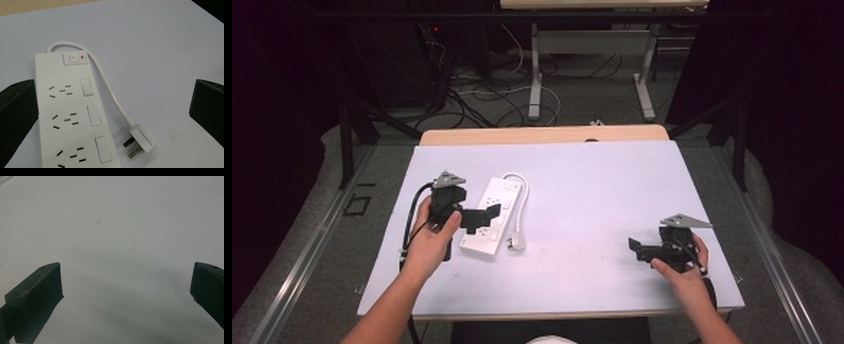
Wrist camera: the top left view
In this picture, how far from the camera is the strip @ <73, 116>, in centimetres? 20.1 cm
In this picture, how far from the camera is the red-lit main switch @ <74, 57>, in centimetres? 25.5 cm
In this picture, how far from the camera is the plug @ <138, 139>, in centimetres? 19.7 cm
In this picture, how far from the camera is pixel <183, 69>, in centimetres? 33.3 cm
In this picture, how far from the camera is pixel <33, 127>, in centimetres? 20.5 cm
